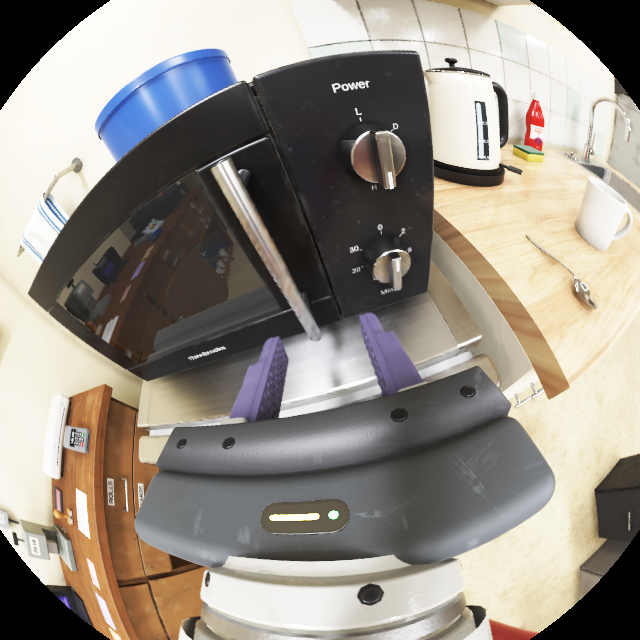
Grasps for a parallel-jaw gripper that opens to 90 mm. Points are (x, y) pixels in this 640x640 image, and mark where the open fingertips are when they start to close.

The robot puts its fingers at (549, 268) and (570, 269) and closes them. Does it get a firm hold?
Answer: Yes

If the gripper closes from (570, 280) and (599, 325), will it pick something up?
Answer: No

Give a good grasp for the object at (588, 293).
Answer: [[554, 279], [596, 291]]

